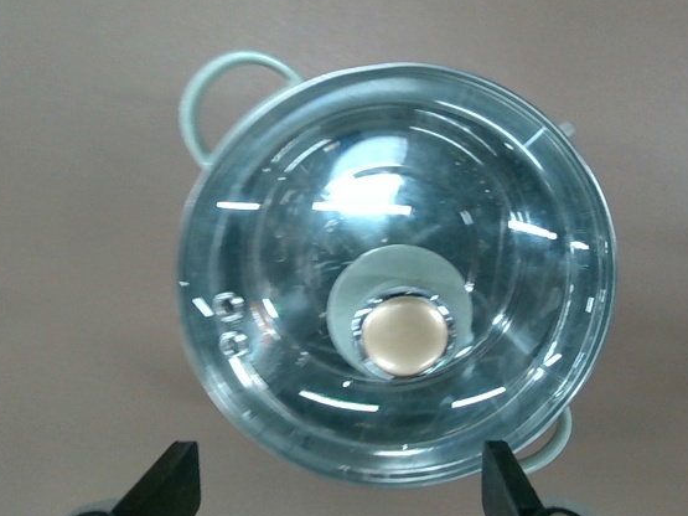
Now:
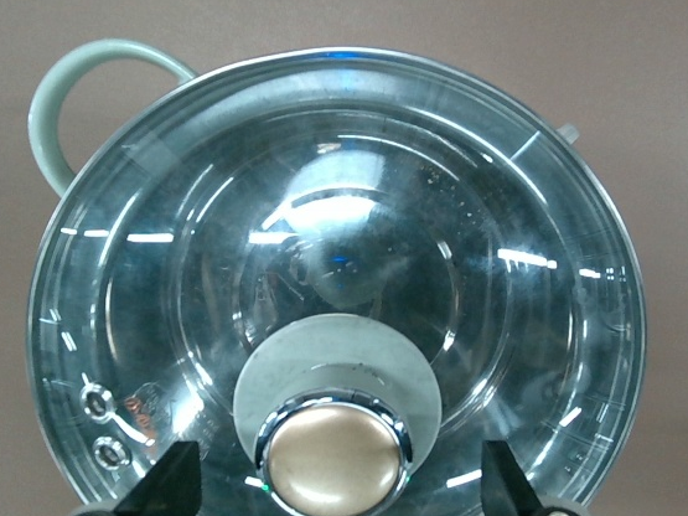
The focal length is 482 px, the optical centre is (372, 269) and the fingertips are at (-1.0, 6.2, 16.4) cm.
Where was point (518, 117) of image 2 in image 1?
[530, 115]
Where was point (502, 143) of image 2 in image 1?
[517, 133]
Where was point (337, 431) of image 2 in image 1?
[408, 316]
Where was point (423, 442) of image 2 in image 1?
[457, 337]
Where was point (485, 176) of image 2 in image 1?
[501, 160]
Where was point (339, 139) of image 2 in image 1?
[388, 128]
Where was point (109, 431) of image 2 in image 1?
[235, 327]
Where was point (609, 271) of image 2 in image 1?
[595, 244]
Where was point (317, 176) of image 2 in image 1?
[371, 157]
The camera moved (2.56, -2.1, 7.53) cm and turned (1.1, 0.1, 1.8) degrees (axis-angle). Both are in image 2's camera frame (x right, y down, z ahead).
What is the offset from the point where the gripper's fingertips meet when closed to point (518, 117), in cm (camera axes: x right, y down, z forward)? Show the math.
In image 1: (530, 115)
Lens distortion: small
With the camera's turn undone = (530, 115) rotated by (-1.1, -0.1, -1.8) degrees = (523, 120)
Shift in x = 523 - 518 = 5 px, too small to triangulate
Depth: about 17.0 cm
Right of the camera = (x - centre x) * depth / focal length = (518 - 372) * 17.0 / 482 = 5.1 cm
Down from the camera = (y - centre y) * depth / focal length = (117 - 269) * 17.0 / 482 = -5.4 cm
From the fingertips = (right, down, depth) - fingertips = (5.1, -5.4, 17.0) - (-1.0, 6.2, 16.4) = (6.1, -11.6, 0.6) cm
Between the fingers? no
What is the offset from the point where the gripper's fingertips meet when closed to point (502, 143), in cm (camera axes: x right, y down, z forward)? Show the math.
In image 1: (517, 133)
Lens distortion: small
With the camera's turn undone = (517, 133) rotated by (-1.1, -0.1, -1.8) degrees = (511, 139)
Shift in x = 511 - 502 = 9 px, too small to triangulate
Depth: about 17.8 cm
Right of the camera = (x - centre x) * depth / focal length = (502 - 372) * 17.8 / 482 = 4.8 cm
Down from the camera = (y - centre y) * depth / focal length = (143 - 269) * 17.8 / 482 = -4.7 cm
From the fingertips = (right, down, depth) - fingertips = (4.8, -4.7, 17.8) - (-1.0, 6.2, 16.4) = (5.8, -10.9, 1.4) cm
Between the fingers? no
